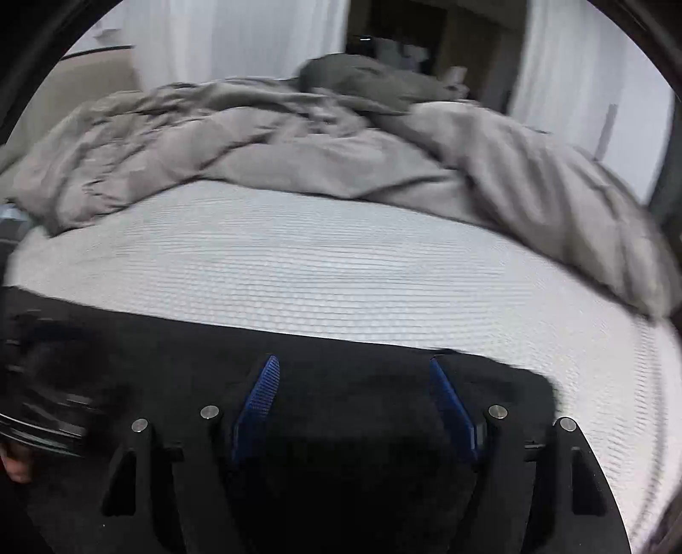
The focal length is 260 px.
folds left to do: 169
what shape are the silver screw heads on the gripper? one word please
round
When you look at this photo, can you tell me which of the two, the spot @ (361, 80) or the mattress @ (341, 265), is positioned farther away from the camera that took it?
the spot @ (361, 80)
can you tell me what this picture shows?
a gripper with blue-padded fingers is in front of a bed that has a white textured surface, a dark cloth along the near side and a crumpled grey cover at the back.
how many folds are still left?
169 folds
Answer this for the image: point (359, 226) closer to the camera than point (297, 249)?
no
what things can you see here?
a bed with a white textured surface, a grey cover, some dark fabric, pale curtains and black gripper fingers with blue pads.
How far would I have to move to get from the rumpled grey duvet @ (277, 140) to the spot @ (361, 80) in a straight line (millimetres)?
239 millimetres
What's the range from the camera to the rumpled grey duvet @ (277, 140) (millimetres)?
438 millimetres
